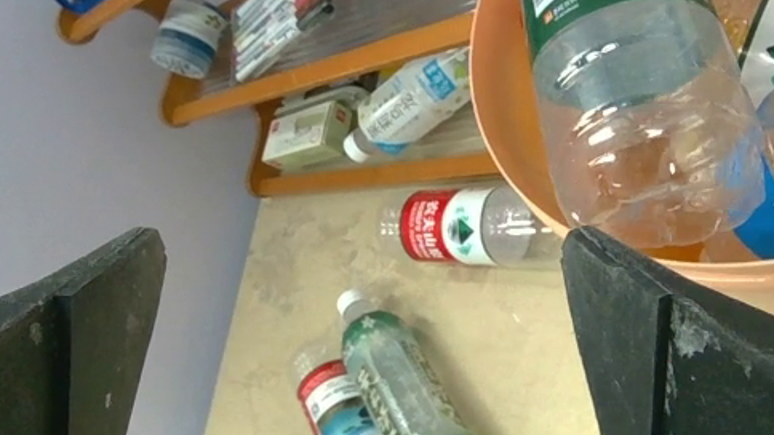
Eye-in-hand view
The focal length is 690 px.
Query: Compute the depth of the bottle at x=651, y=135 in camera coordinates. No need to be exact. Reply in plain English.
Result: About 0.21 m from the camera.
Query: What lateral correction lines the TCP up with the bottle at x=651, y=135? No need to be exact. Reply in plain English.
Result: 0.09 m to the right, roughly.
